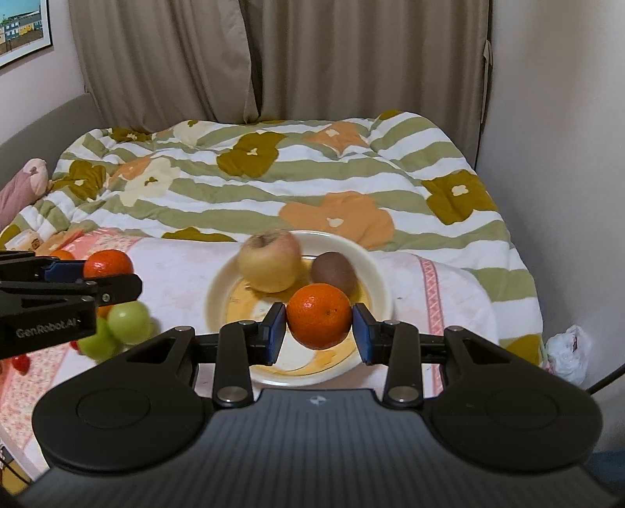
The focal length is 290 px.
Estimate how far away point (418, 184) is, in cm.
81.1
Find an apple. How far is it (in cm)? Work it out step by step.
Pixel: (270, 261)
Edges: (239, 270), (302, 254)
Span in the image = √((302 - 239)² + (270 - 254)²) = 65 px
Real span ≈ 7.1 cm
Distance = focal length · real span / span in the image = 290 · 7.1 / 65 = 31.7 cm
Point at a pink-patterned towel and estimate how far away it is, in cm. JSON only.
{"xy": [180, 266], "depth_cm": 38.5}
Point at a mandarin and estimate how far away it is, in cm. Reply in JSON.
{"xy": [319, 315], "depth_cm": 12.4}
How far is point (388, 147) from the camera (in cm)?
101.2
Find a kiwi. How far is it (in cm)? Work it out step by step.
Pixel: (335, 272)
Edges: (312, 262), (357, 281)
Span in the image = √((357 - 312)² + (281 - 262)²) = 49 px
Real span ≈ 5.5 cm
Distance = focal length · real span / span in the image = 290 · 5.5 / 49 = 32.6 cm
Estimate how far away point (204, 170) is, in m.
0.96
